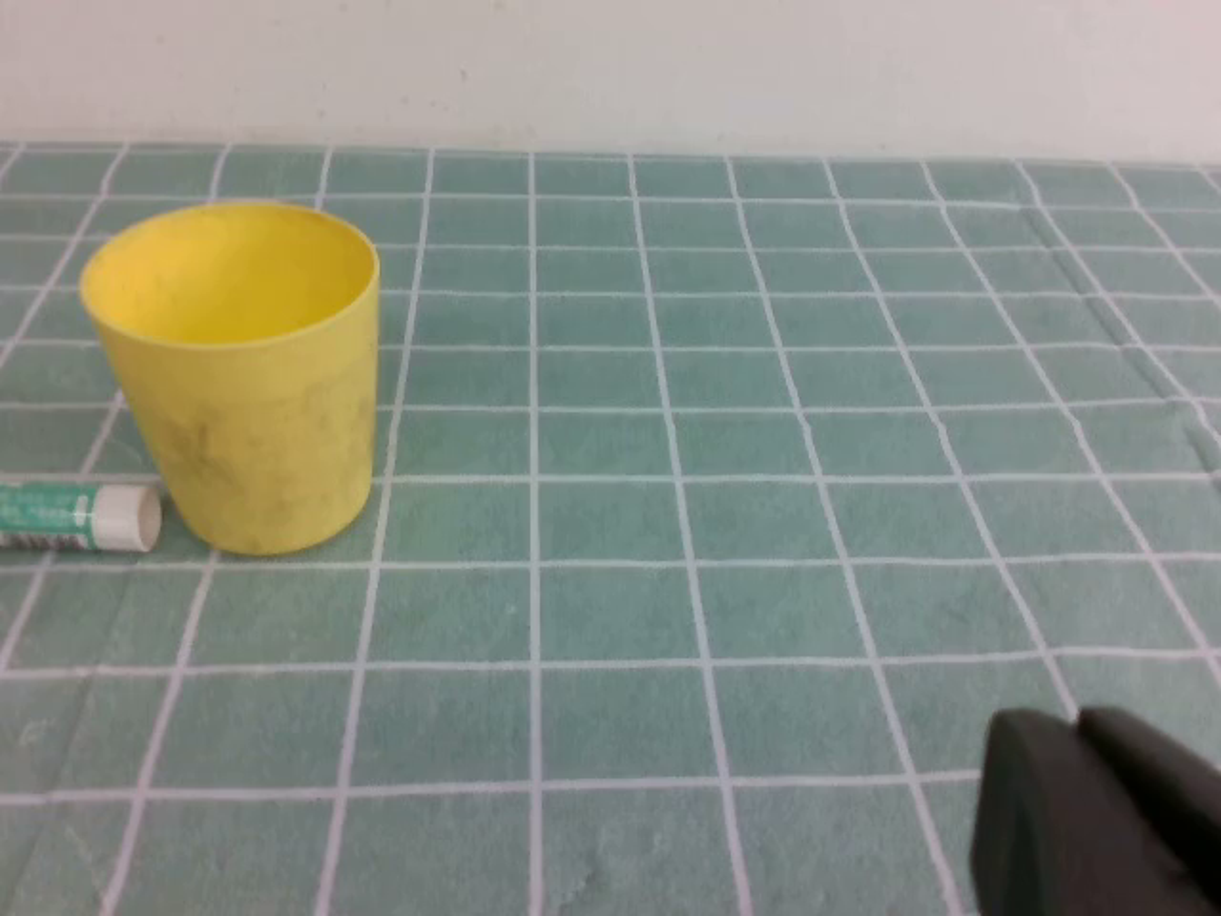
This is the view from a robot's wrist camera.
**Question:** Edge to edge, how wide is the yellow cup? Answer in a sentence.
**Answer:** A grasp on the yellow cup requires a jaw opening of about 71 millimetres.

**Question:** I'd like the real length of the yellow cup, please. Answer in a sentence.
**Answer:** In real life, the yellow cup is about 106 millimetres long.

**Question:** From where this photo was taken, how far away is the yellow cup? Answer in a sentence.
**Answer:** Relative to the camera, the yellow cup sits at a depth of 302 millimetres.

